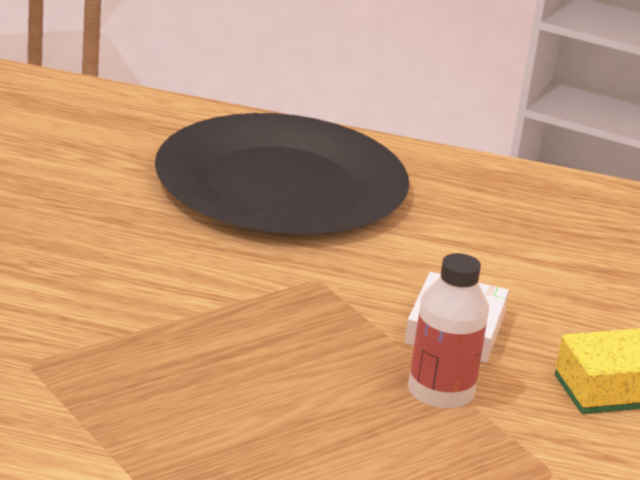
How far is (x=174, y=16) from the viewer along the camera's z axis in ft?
13.001

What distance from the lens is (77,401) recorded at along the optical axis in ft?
4.507

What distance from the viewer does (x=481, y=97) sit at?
3.756 metres

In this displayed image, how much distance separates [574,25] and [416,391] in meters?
1.883

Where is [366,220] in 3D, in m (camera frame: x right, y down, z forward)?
(0.042, -0.018, 1.636)

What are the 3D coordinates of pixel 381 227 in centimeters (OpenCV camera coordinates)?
(5.7, -1.2, 165.8)

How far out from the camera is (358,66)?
382.9cm

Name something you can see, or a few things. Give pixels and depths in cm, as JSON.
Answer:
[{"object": "plate", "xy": [282, 173], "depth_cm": 172.2}]

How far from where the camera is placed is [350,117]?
11.844 feet

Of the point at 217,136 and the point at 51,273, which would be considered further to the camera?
the point at 217,136

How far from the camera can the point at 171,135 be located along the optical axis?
5.718ft

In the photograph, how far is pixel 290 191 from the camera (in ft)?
5.552

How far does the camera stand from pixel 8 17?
3.869 meters

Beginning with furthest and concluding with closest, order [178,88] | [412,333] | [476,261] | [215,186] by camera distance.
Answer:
[178,88]
[215,186]
[412,333]
[476,261]

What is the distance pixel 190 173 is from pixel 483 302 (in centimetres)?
40.8

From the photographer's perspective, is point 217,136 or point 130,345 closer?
point 130,345

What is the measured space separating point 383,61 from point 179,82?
471 mm

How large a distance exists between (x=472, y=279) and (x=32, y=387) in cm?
34.9
